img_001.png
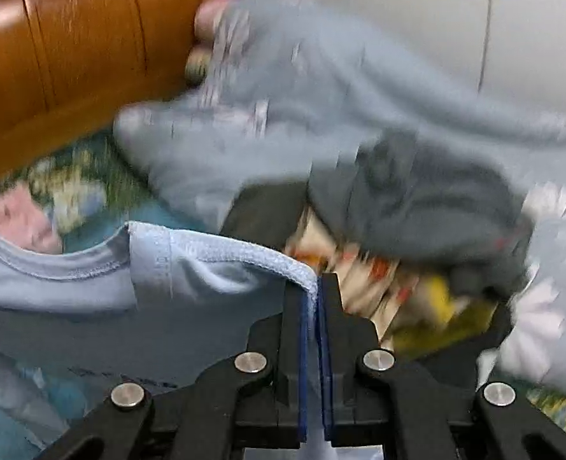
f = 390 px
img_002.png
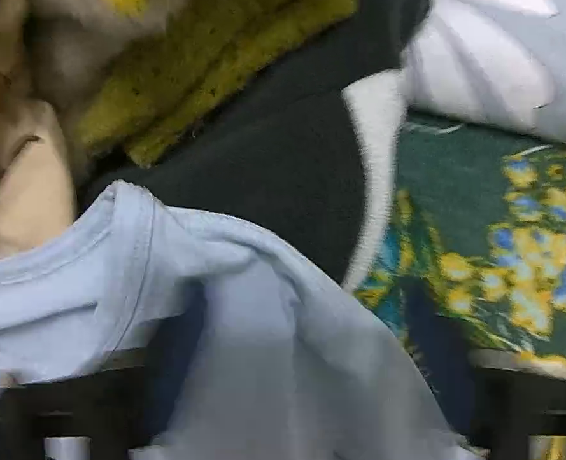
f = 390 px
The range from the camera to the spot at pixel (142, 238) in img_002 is 10.2 cm.
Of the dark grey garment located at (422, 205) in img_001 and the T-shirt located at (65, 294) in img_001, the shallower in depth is the T-shirt.
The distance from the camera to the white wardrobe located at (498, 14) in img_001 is 125.1 cm.
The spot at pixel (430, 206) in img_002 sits 17.1 cm from the camera.
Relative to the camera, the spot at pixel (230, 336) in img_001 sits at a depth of 13.6 cm.
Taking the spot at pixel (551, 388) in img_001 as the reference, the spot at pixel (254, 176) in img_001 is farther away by 36.9 cm.
